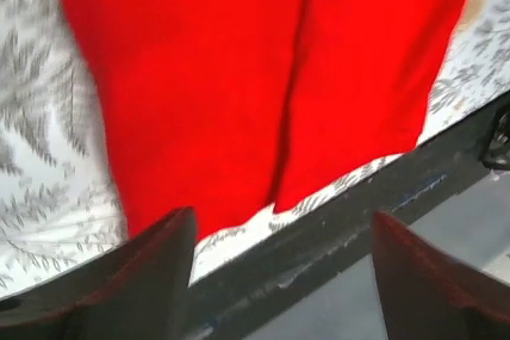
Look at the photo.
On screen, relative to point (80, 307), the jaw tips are higher.
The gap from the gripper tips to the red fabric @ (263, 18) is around 9.8 cm.
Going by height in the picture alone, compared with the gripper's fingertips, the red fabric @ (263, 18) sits higher.
